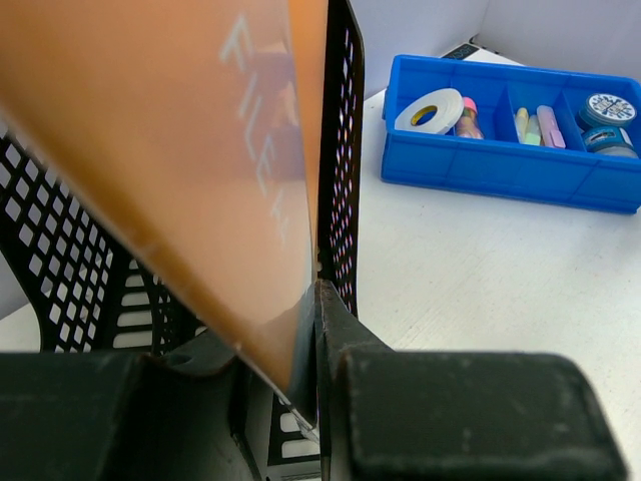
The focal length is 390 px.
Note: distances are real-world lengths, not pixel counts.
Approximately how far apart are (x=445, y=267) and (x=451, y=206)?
0.326 feet

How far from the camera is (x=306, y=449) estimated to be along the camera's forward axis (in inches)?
13.26

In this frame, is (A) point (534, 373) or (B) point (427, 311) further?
(B) point (427, 311)

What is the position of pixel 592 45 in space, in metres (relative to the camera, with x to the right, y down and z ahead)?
(0.509, -0.362, 0.708)

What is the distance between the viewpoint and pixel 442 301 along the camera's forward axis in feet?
1.419

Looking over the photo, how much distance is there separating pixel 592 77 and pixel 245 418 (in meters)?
0.694

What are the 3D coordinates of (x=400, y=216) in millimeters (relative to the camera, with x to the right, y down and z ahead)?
(112, -35, 506)

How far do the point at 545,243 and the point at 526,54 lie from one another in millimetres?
514

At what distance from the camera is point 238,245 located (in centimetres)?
7.4

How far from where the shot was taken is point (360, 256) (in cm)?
46.8

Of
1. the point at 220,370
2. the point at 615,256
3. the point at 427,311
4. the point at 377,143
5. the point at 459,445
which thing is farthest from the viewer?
the point at 377,143

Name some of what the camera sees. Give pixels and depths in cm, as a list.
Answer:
- orange folder (180,150): 5.7 cm

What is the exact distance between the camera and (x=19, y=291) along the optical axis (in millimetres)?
413

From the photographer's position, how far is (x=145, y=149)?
50 mm

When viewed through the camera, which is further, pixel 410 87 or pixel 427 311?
pixel 410 87

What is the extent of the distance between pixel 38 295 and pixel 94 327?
0.090 metres

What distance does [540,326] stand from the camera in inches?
16.31

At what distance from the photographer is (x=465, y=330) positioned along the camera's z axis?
0.411 metres
